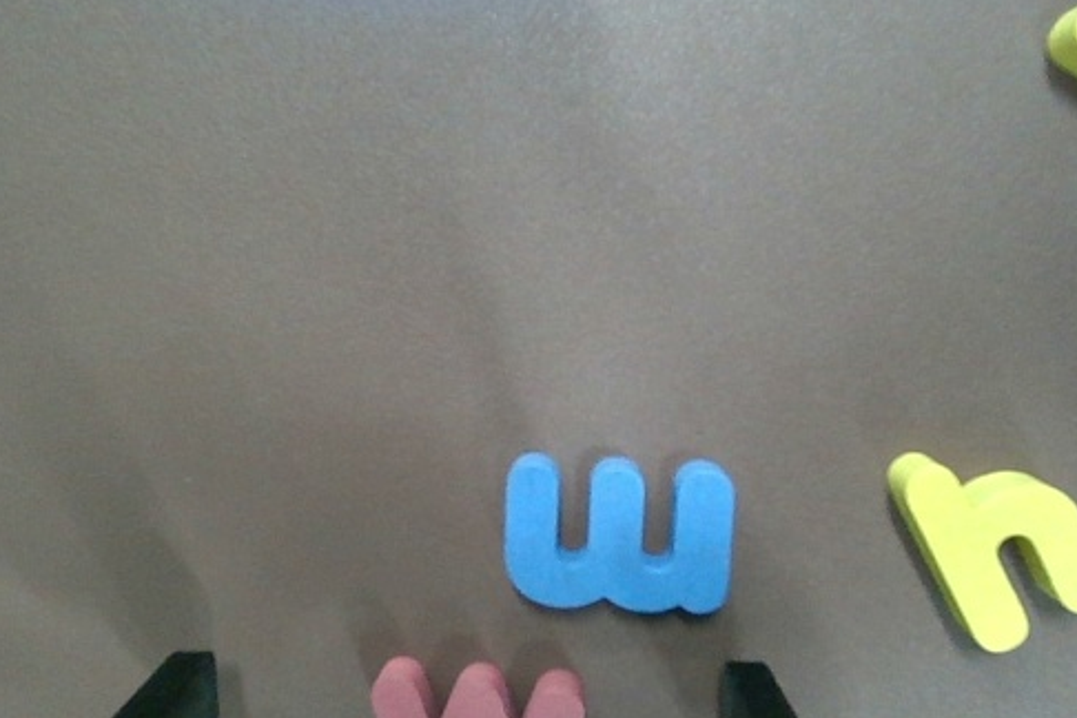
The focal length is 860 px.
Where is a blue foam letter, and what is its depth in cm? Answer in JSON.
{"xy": [688, 577], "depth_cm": 13.7}
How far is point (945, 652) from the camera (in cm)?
14.4
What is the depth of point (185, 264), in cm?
14.2
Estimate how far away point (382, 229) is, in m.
0.140
